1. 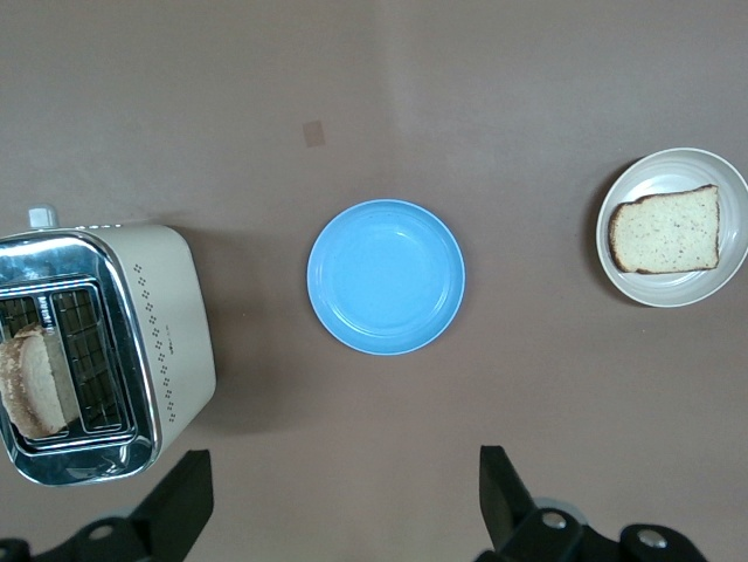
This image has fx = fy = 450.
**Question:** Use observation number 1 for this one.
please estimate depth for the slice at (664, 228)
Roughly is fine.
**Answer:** 57 centimeters.

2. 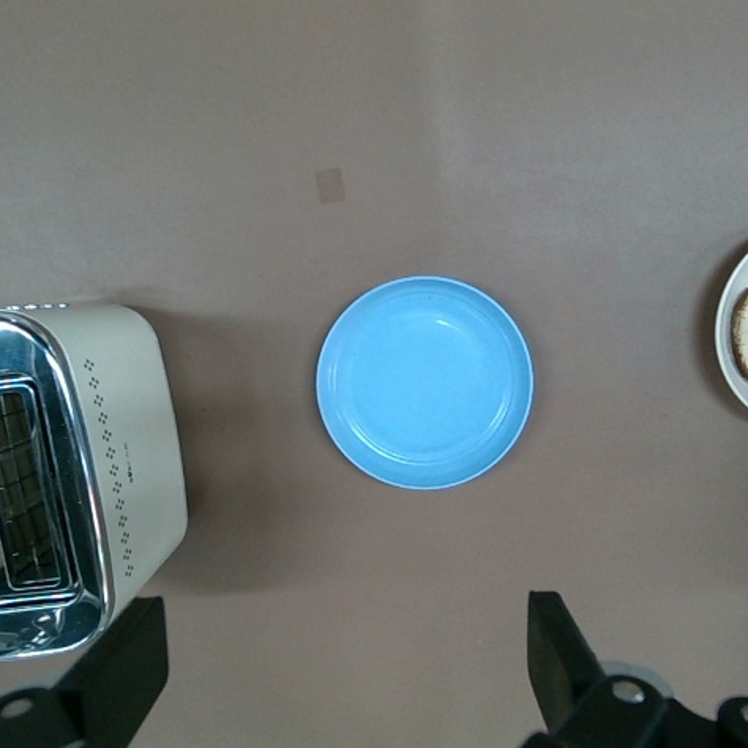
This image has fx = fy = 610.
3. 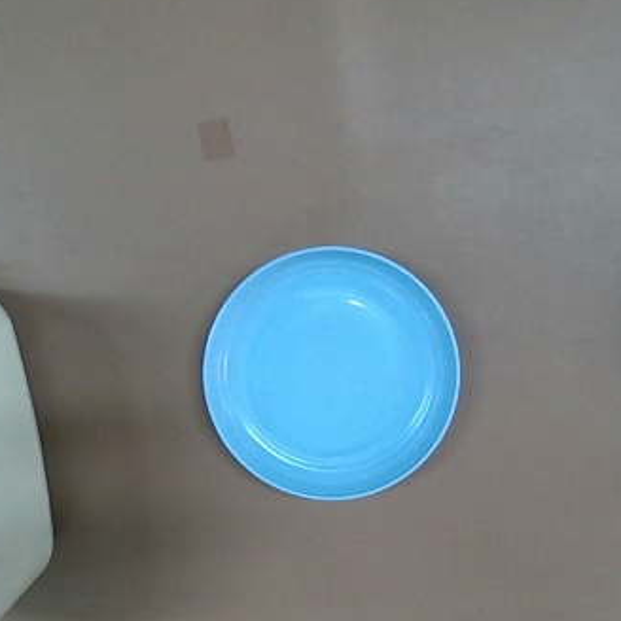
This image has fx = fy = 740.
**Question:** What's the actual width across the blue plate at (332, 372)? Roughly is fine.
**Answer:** 20 centimeters.

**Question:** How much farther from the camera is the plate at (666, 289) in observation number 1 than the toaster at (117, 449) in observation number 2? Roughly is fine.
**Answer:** 13 centimeters.

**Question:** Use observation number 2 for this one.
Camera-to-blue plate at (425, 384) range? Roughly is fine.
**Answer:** 58 centimeters.

